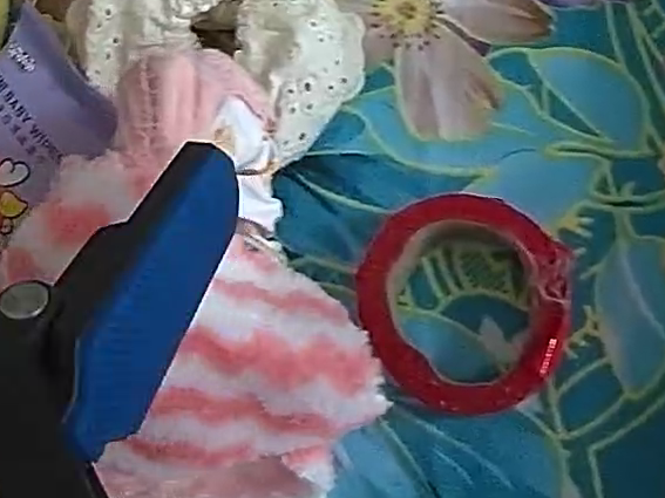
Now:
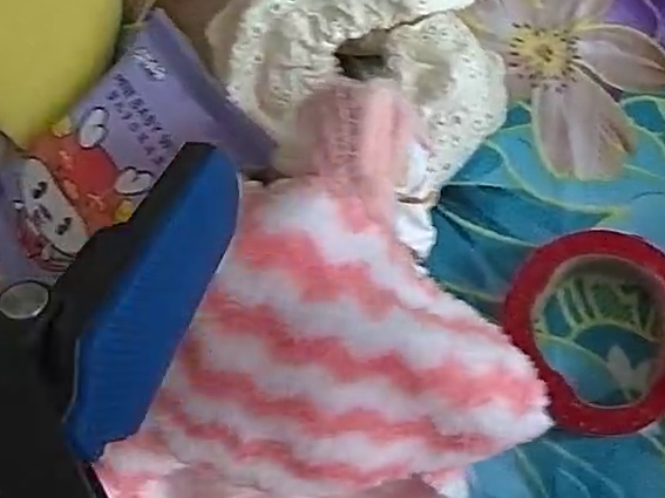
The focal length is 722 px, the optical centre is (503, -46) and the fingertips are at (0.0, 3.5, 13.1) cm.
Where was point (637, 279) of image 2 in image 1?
[502, 245]
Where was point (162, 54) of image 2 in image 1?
[32, 46]
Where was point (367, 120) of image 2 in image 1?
[166, 89]
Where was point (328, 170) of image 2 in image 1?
[133, 143]
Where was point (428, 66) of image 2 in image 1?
[275, 33]
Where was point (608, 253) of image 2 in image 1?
[465, 218]
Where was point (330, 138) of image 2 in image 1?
[134, 111]
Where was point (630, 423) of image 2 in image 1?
[495, 401]
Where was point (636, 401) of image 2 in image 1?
[503, 377]
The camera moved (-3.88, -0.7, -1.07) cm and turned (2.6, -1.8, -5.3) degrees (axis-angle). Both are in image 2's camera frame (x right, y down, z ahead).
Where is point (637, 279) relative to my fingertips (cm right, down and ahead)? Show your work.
In image 1: (502, 245)
Lens distortion: too large to triangulate
Estimated depth ≈ 18.1 cm
Right of the camera ≈ 3.7 cm
Down from the camera ≈ 8.9 cm
Offset = (right, down, depth) - fingertips = (3.7, 8.9, 18.1) - (0.0, 3.5, 13.1) = (3.7, 5.4, 5.0) cm
Between the fingers? no
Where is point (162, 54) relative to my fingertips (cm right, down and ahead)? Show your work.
In image 1: (32, 46)
Lens distortion: too large to triangulate
Estimated depth ≈ 20.6 cm
Right of the camera ≈ -10.7 cm
Down from the camera ≈ 3.1 cm
Offset = (right, down, depth) - fingertips = (-10.7, 3.1, 20.6) - (0.0, 3.5, 13.1) = (-10.7, -0.4, 7.5) cm
Between the fingers? no
